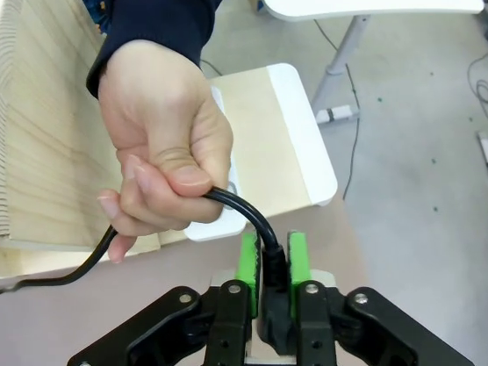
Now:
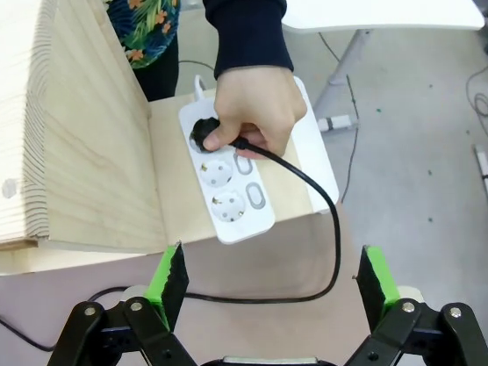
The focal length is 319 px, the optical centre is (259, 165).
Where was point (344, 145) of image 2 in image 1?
[346, 136]
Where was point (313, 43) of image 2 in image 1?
[310, 32]
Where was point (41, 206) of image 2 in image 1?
[0, 203]
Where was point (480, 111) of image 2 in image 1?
[482, 97]
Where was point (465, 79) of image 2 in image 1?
[466, 66]
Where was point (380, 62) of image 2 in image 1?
[379, 51]
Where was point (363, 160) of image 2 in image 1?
[366, 150]
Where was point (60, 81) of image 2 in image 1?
[26, 73]
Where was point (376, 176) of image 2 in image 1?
[379, 166]
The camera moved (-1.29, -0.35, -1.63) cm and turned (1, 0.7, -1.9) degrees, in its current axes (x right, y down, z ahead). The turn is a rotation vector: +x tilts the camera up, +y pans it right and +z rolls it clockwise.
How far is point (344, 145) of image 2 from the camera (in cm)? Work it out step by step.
Match in image 1: (346, 136)
Lens distortion: small
With the camera's turn undone = (346, 136) rotated by (-1, -0.7, 1.9) degrees = (343, 145)
Disparity in x = 343 - 344 = -1 px, too small to triangulate
Estimated depth: about 146.5 cm
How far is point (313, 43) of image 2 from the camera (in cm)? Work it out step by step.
Match in image 1: (310, 32)
Lens distortion: too large to triangulate
Estimated depth: about 165.1 cm
